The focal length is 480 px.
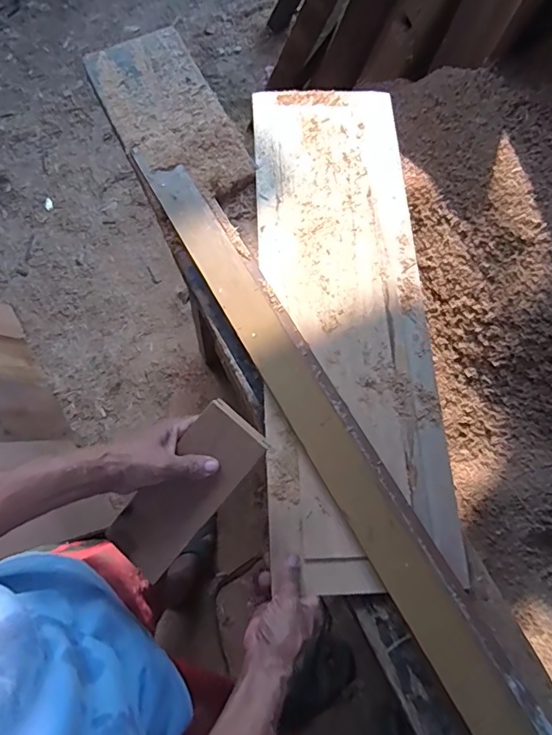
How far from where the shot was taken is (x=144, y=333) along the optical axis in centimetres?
146.2

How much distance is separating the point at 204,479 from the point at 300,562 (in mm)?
174

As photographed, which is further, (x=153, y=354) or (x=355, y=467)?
(x=153, y=354)

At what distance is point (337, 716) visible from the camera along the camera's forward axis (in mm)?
1158

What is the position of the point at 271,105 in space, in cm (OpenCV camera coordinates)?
(-0.8, -46.7, 81.9)

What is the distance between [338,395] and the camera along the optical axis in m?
0.670

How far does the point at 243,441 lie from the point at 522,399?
62.0 centimetres

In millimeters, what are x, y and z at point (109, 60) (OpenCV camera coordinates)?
(-302, -559, 825)

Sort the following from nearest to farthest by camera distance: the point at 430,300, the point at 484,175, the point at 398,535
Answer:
the point at 398,535
the point at 484,175
the point at 430,300

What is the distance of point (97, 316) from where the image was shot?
1.499 metres

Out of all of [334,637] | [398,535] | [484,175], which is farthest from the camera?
[334,637]

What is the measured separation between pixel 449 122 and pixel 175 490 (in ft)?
2.795

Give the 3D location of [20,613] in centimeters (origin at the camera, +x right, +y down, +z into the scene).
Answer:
(-21.5, 20.5, 41.6)

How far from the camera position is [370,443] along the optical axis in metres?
0.658

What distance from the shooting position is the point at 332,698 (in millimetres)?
1168

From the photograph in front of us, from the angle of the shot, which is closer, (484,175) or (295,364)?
(295,364)

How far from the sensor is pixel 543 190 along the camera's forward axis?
0.821 metres

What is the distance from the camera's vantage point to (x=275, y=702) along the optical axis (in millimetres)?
510

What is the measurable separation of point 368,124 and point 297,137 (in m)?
0.129

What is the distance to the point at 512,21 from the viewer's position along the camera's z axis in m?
0.802

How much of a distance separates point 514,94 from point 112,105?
28.50 inches

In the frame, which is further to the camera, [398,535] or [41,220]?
[41,220]

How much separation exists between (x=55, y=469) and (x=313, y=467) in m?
0.312
